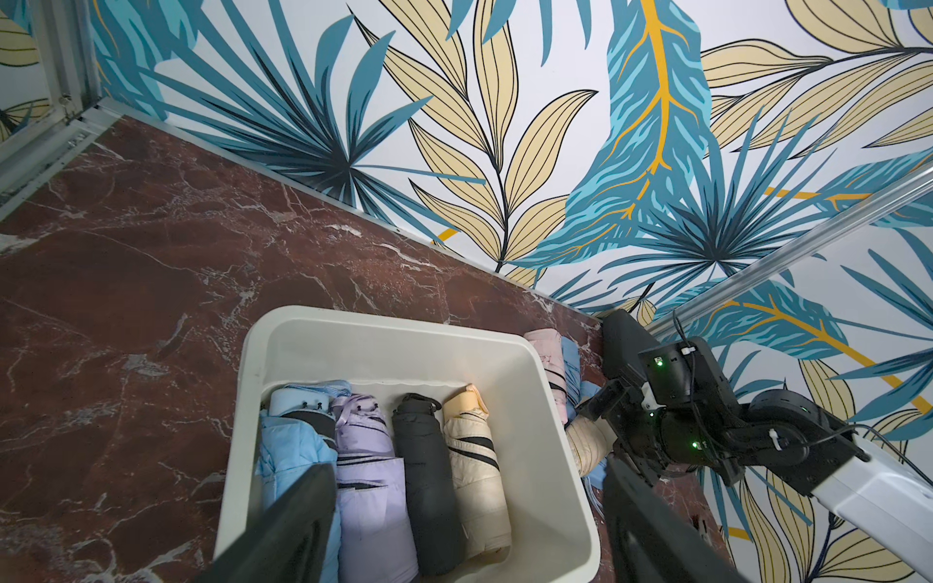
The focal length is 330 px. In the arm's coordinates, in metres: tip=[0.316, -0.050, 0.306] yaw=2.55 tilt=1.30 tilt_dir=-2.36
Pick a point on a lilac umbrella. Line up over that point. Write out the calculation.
Lilac umbrella: at (369, 485)
Going straight down, the gripper lands at: (257, 571)
Error right in the picture ≈ 0.061 m
Error up in the picture ≈ 0.058 m
Picture right, in the arm's axes = (cos(yaw), sin(yaw)) = (cos(2.55), sin(2.55)) = (-0.830, 0.558)
Picture up, in the arm's axes = (-sin(yaw), cos(yaw)) = (-0.558, -0.830)
Move = error right × picture right + error up × picture up = 0.061 × (-0.830, 0.558) + 0.058 × (-0.558, -0.830) = (-0.083, -0.014) m
New position = tip + move = (0.316, -0.050) + (-0.083, -0.014) = (0.233, -0.064) m
Length of the move = √((-0.083)² + (-0.014)²) = 0.084 m
Lined up before the move (within 0.02 m)? 0.084 ≥ 0.02, so no
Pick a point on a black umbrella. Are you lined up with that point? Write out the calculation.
Black umbrella: at (429, 479)
Going straight down, the gripper lands at: (257, 571)
Error right in the picture ≈ 0.127 m
Error up in the picture ≈ 0.073 m
Picture right, in the arm's axes = (cos(yaw), sin(yaw)) = (cos(2.55), sin(2.55)) = (-0.830, 0.558)
Picture up, in the arm's axes = (-sin(yaw), cos(yaw)) = (-0.558, -0.830)
Move = error right × picture right + error up × picture up = 0.127 × (-0.830, 0.558) + 0.073 × (-0.558, -0.830) = (-0.146, 0.010) m
New position = tip + move = (0.316, -0.050) + (-0.146, 0.010) = (0.170, -0.040) m
Length of the move = √((-0.146)² + 0.010²) = 0.146 m
Lined up (within 0.02 m)? 0.146 ≥ 0.02, so no
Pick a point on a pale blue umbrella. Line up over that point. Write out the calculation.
Pale blue umbrella: at (298, 449)
Going straight down, the gripper lands at: (257, 571)
Error right in the picture ≈ -0.009 m (measured in the arm's xy plane; from this camera angle, the point appears right of the landing spot)
Error up in the picture ≈ 0.070 m
Picture right, in the arm's axes = (cos(yaw), sin(yaw)) = (cos(2.55), sin(2.55)) = (-0.830, 0.558)
Picture up, in the arm's axes = (-sin(yaw), cos(yaw)) = (-0.558, -0.830)
Move = error right × picture right + error up × picture up = -0.009 × (-0.830, 0.558) + 0.070 × (-0.558, -0.830) = (-0.032, -0.063) m
New position = tip + move = (0.316, -0.050) + (-0.032, -0.063) = (0.284, -0.113) m
Length of the move = √((-0.032)² + (-0.063)²) = 0.071 m
Lined up before the move (within 0.02 m)? 0.071 ≥ 0.02, so no
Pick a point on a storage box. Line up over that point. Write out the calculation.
Storage box: at (394, 348)
Going straight down, the gripper lands at: (257, 571)
Error right in the picture ≈ 0.039 m
Error up in the picture ≈ 0.154 m
Picture right, in the arm's axes = (cos(yaw), sin(yaw)) = (cos(2.55), sin(2.55)) = (-0.830, 0.558)
Picture up, in the arm's axes = (-sin(yaw), cos(yaw)) = (-0.558, -0.830)
Move = error right × picture right + error up × picture up = 0.039 × (-0.830, 0.558) + 0.154 × (-0.558, -0.830) = (-0.118, -0.106) m
New position = tip + move = (0.316, -0.050) + (-0.118, -0.106) = (0.198, -0.156) m
Length of the move = √((-0.118)² + (-0.106)²) = 0.159 m
Lined up before the move (within 0.02 m)? 0.159 ≥ 0.02, so no
